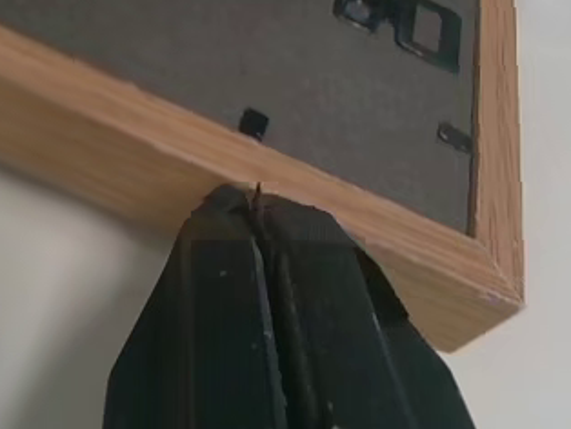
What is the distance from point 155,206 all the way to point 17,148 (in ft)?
0.08

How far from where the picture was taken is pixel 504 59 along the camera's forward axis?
149 mm

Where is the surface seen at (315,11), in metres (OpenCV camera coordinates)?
(0.005, -0.038, 0.133)

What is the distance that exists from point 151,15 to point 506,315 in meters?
0.07

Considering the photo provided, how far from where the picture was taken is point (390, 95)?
0.425 feet

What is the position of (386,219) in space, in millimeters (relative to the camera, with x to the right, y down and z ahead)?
(15, 1, 112)

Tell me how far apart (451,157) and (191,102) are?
4.7 cm

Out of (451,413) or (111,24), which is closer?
(451,413)

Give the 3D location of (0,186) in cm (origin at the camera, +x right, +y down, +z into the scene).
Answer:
(-4.7, -0.5, 11.5)

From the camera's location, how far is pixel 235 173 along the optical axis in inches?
4.10

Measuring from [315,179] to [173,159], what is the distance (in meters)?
0.02

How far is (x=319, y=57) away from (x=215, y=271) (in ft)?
0.21

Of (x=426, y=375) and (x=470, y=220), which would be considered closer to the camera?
(x=426, y=375)

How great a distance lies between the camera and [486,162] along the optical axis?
12.9cm

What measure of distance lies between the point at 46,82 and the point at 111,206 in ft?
0.08

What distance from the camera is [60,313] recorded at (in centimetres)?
11.0

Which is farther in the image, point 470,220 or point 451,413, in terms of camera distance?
point 470,220

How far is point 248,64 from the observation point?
11.8cm

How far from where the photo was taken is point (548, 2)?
0.716 ft

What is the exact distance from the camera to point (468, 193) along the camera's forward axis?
0.12m

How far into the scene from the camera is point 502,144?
0.13 meters
